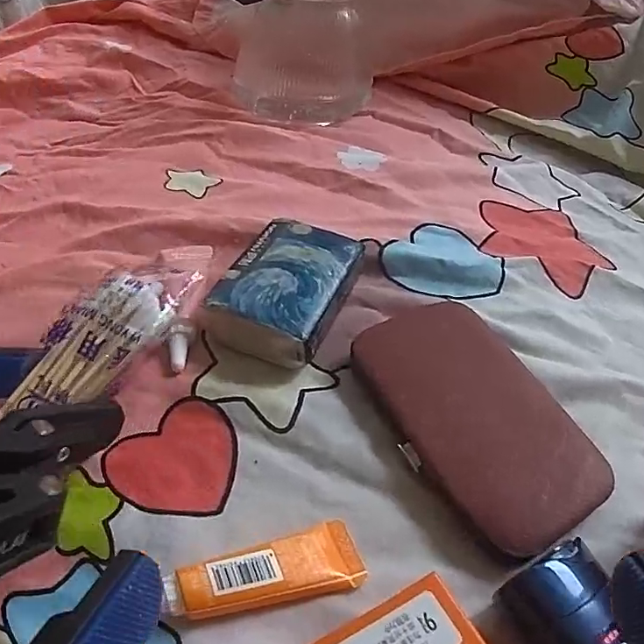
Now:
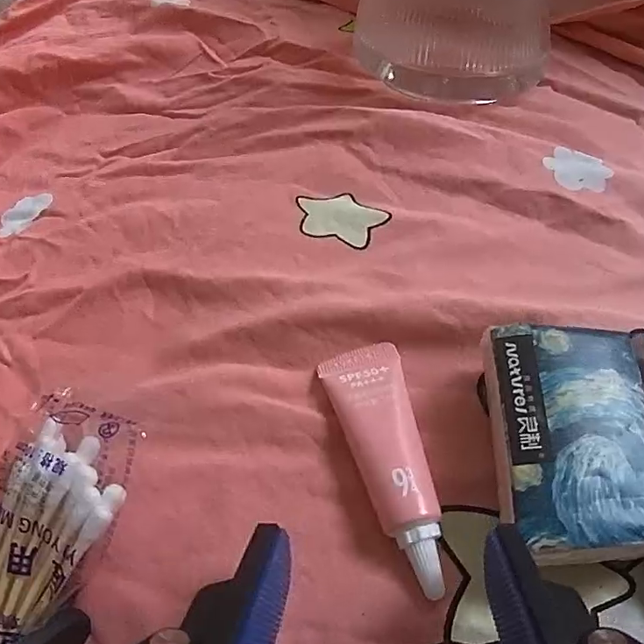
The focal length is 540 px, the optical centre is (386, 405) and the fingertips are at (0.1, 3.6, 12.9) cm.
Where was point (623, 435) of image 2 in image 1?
[306, 277]
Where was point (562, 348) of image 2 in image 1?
[298, 232]
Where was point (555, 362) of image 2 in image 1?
[288, 236]
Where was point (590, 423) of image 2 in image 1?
[286, 264]
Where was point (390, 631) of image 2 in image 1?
[157, 388]
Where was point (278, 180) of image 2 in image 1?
[158, 160]
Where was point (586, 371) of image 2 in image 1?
[306, 245]
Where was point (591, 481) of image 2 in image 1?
[264, 286]
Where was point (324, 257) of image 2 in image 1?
[174, 200]
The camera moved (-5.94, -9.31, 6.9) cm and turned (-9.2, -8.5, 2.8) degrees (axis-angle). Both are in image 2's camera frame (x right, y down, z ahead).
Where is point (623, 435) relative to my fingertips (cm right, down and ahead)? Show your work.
Same point in image 1: (306, 277)
Lens distortion: noticeable, but triangulation still works here
Without the rotation = (306, 277) rotated by (9.2, 8.5, -2.8) degrees = (376, 185)
Parallax in y = 185 − 435 = -250 px
Pixels from centre = 185 − 405 = -220 px
Depth = (focal length × move down − pixels from centre × move ahead) ÷ parallax = (540 × (-9.31) − (-220) × 6.9) ÷ (-250) = (-5027.4 − (-1518)) ÷ (-250) = -3509.4 ÷ (-250) = 14.0 cm
Right of the camera ≈ 6.6 cm
Down from the camera ≈ 0.8 cm
From the fingertips = (right, down, depth) − fingertips = (6.6, 0.8, 14.0) − (0.1, 3.6, 12.9) = (6.5, -2.8, 1.1) cm
Would closing now pinch that exact spot? no
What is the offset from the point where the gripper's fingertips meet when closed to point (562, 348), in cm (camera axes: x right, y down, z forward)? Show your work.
Same point in image 1: (298, 232)
Lens distortion: small
Without the rotation = (298, 232) rotated by (9.2, 8.5, -2.8) degrees = (365, 137)
Parallax in y = 137 − 348 = -211 px
Pixels from centre = 137 − 405 = -268 px
Depth = (focal length × move down − pixels from centre × move ahead) ÷ parallax = (540 × (-9.31) − (-268) × 6.9) ÷ (-211) = (-5027.4 − (-1849.2)) ÷ (-211) = -3178.2 ÷ (-211) = 15.1 cm
Right of the camera ≈ 5.1 cm
Down from the camera ≈ -1.7 cm
From the fingertips = (right, down, depth) − fingertips = (5.1, -1.7, 15.1) − (0.1, 3.6, 12.9) = (5.0, -5.3, 2.2) cm
Would closing now pinch that exact spot? no
